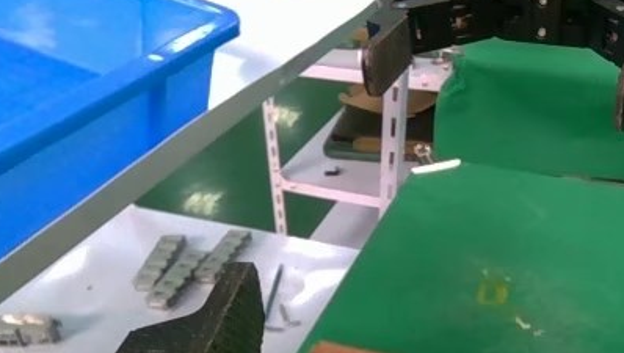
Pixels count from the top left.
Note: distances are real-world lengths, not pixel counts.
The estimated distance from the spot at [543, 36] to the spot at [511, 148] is 40 in.
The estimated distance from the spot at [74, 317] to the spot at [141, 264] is 5 in.
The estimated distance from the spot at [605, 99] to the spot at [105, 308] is 35 in.
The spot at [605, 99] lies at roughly 47 in from the camera.
